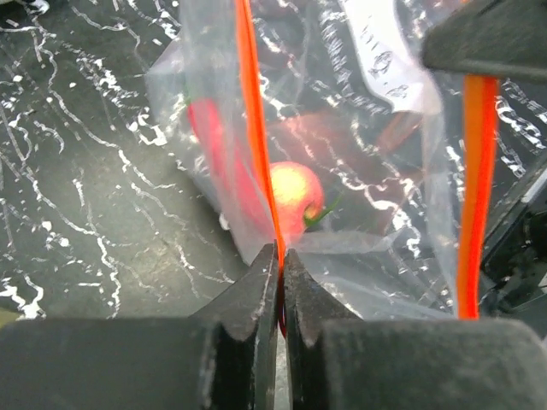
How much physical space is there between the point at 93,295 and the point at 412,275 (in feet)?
1.066

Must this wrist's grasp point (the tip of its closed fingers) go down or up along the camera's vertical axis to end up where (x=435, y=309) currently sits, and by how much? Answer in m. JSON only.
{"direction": "down", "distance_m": 0.097}

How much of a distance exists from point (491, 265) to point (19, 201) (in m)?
0.502

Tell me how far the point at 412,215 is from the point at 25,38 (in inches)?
17.93

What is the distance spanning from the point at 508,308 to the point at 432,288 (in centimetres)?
9.7

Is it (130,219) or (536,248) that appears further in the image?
(536,248)

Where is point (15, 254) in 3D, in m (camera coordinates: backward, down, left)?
(-0.324, 0.043, 0.223)

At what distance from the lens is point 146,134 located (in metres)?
0.382

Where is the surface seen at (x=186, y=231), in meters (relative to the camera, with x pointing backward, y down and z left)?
(-0.365, 0.026, 0.084)

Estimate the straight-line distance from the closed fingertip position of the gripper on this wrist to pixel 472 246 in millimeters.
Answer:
83

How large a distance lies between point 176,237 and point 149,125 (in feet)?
0.400

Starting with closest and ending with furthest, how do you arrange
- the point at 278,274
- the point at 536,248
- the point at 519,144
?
the point at 278,274 < the point at 536,248 < the point at 519,144

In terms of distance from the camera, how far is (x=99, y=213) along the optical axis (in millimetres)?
350

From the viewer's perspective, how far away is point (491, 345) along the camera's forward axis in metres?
0.032

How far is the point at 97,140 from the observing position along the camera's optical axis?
14.51 inches

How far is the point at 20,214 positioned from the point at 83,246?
61 mm

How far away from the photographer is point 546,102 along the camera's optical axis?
0.545 metres

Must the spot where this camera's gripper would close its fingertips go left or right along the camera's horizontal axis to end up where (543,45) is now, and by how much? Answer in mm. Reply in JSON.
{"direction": "right", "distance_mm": 80}

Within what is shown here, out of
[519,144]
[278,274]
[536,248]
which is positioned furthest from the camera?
[519,144]

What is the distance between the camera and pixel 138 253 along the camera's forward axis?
34.8 centimetres

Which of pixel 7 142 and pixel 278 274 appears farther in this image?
pixel 7 142

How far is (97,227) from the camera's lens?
34.6 centimetres

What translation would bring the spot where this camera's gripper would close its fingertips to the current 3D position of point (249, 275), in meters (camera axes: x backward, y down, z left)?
(0.041, 0.000, 0.010)

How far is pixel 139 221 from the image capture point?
35.7 cm

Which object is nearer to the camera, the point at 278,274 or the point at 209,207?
the point at 278,274

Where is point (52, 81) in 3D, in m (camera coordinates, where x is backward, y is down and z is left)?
(-0.374, -0.124, 0.221)

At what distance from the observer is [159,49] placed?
413 mm
